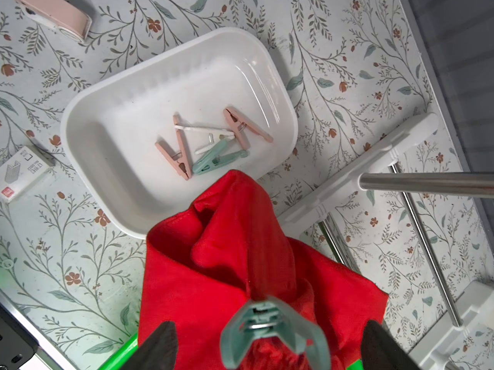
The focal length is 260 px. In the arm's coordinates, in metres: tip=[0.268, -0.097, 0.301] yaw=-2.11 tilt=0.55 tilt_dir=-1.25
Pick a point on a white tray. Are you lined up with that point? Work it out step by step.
White tray: pixel (139, 117)
Going straight down, the gripper lands at: (213, 247)
Offset right in the image ≈ -0.062 m
Offset up in the image ≈ 0.119 m
Image right, in the arm's axes = (cos(yaw), sin(yaw)) = (cos(-2.11), sin(-2.11)) = (-0.513, -0.858)
Image up, in the arm's axes = (-sin(yaw), cos(yaw)) = (0.858, -0.513)
Move = offset right × image right + offset up × image up = -0.062 × (-0.513, -0.858) + 0.119 × (0.858, -0.513) = (0.134, -0.008) m
New position = tip + move = (0.268, -0.097) + (0.134, -0.008) = (0.402, -0.105) m
Length of the move = √(0.134² + (-0.008)²) = 0.134 m
Lined up (within 0.02 m)? 0.134 ≥ 0.02, so no
